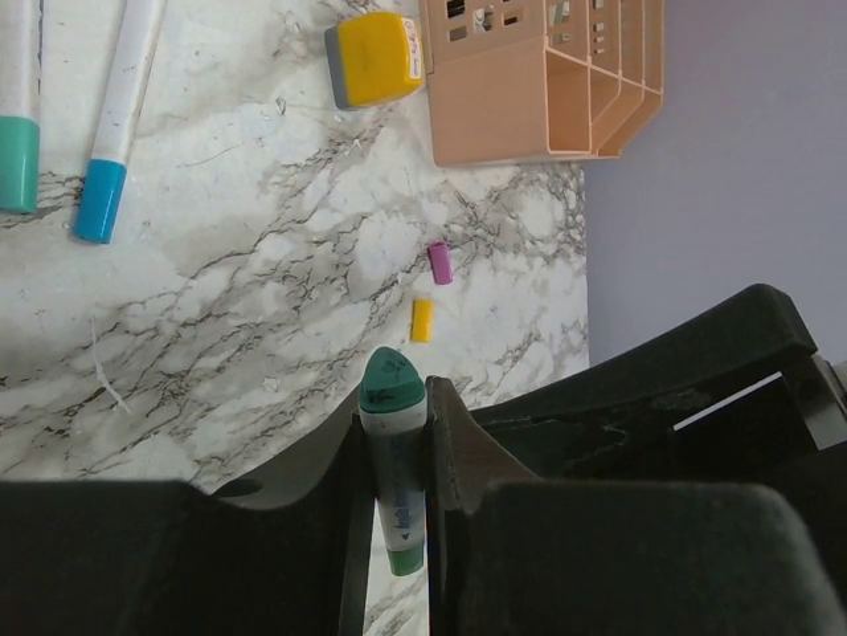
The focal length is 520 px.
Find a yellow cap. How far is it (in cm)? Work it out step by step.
Location: (425, 308)
Edges: (421, 341), (424, 300)
Size in pixels = sqrt((424 - 421)**2 + (341 - 300)**2) = 41 px
True size ~ 2.9 cm
Distance from the camera = focal length * true size / size in pixels = 520 * 2.9 / 41 = 36.8 cm
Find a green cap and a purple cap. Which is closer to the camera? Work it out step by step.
Green cap: at (392, 387), depth ~ 10.8 cm
Purple cap: at (440, 252), depth ~ 38.0 cm
Compare the depths: 10.8 < 38.0
Answer: green cap
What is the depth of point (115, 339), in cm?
20.9
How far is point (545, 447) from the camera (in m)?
0.162
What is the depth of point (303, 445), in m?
0.094
